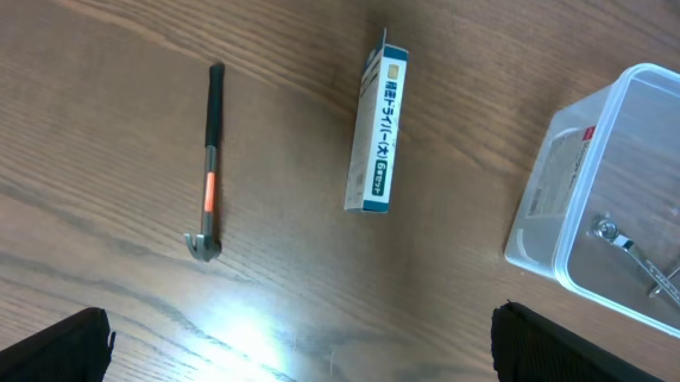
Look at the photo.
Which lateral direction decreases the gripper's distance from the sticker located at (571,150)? right
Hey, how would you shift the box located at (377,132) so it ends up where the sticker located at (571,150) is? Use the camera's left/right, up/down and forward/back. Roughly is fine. 0.17 m right, 0.01 m down and 0.03 m forward
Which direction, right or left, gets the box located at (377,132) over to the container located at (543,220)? right
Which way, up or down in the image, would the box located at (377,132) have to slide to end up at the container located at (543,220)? down
